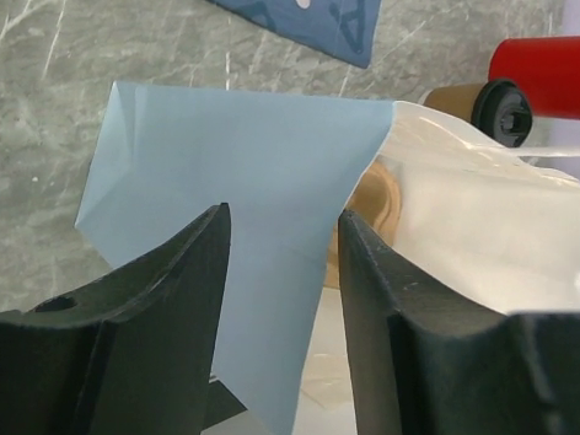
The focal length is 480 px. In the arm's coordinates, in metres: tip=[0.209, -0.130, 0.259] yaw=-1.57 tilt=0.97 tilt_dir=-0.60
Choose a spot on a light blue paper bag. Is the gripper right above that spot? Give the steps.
Light blue paper bag: at (285, 157)
Spot straight below the gripper: (73, 145)
Gap right in the image: about 0.023 m
Gap up in the image: about 0.014 m (measured in the arm's xy plane; from this camera angle, the point appears below the landing spot)
Image right, in the arm's axes = (cos(yaw), sin(yaw)) = (cos(-1.57), sin(-1.57)) = (0.001, -1.000)
Image up, in the arm's axes = (-sin(yaw), cos(yaw)) = (1.000, 0.001)
Move = gap right * image right + gap up * image up = 0.023 * (0.001, -1.000) + 0.014 * (1.000, 0.001) = (0.014, -0.023) m
Target = tip + move = (0.209, -0.130) + (0.014, -0.023) = (0.223, -0.153) m
Length of the move = sqrt(0.014^2 + (-0.023)^2) = 0.027 m
Lined up (within 0.02 m)? 0.027 >= 0.02, so no
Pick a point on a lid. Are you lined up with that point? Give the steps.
Lid: at (501, 117)
Spot straight below the gripper: (73, 145)
Gap right in the image: about 0.383 m
Gap up in the image: about 0.018 m
Image right, in the arm's axes = (cos(yaw), sin(yaw)) = (cos(-1.57), sin(-1.57)) = (0.001, -1.000)
Image up, in the arm's axes = (-sin(yaw), cos(yaw)) = (1.000, 0.001)
Move = gap right * image right + gap up * image up = 0.383 * (0.001, -1.000) + 0.018 * (1.000, 0.001) = (0.018, -0.383) m
Target = tip + move = (0.209, -0.130) + (0.018, -0.383) = (0.227, -0.513) m
Length of the move = sqrt(0.018^2 + (-0.383)^2) = 0.383 m
Lined up (within 0.02 m)? 0.383 >= 0.02, so no
